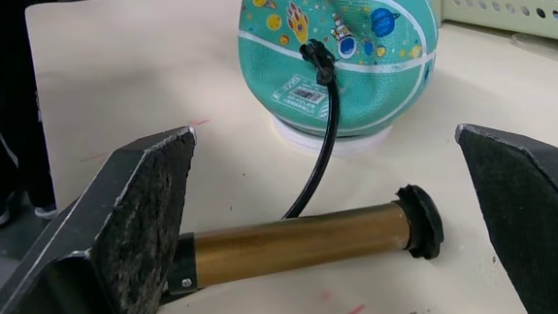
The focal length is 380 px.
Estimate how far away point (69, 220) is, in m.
0.060
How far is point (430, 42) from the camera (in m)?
0.278
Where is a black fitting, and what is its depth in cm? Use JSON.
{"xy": [416, 203], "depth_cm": 23.6}
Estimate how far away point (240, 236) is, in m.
0.214
